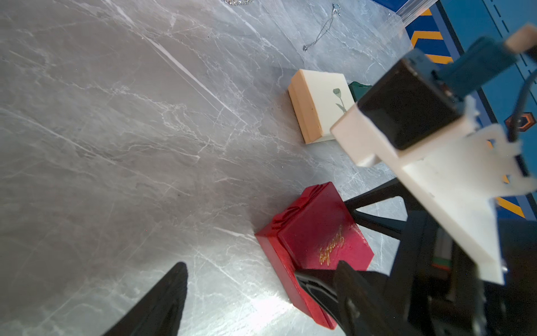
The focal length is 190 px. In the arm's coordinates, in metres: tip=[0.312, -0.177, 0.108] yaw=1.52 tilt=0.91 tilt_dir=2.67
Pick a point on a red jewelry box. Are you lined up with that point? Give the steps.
Red jewelry box: pixel (279, 261)
Going straight down, the gripper lands at: (215, 255)
Gap right in the picture ≈ 0.051 m
Gap up in the picture ≈ -0.005 m
Picture right, in the arm's axes = (cos(yaw), sin(yaw)) = (cos(1.52), sin(1.52)) = (0.051, 0.999)
Picture up, in the arm's axes = (-sin(yaw), cos(yaw)) = (-0.999, 0.051)
Move = gap right × picture right + gap up × picture up = 0.051 × (0.051, 0.999) + (-0.005) × (-0.999, 0.051) = (0.008, 0.051) m
Goal = tip + move = (0.312, -0.177) + (0.008, 0.051) = (0.320, -0.126) m
Length of the move = √(0.008² + 0.051²) = 0.052 m
Lined up (within 0.02 m)? 0.052 ≥ 0.02, so no
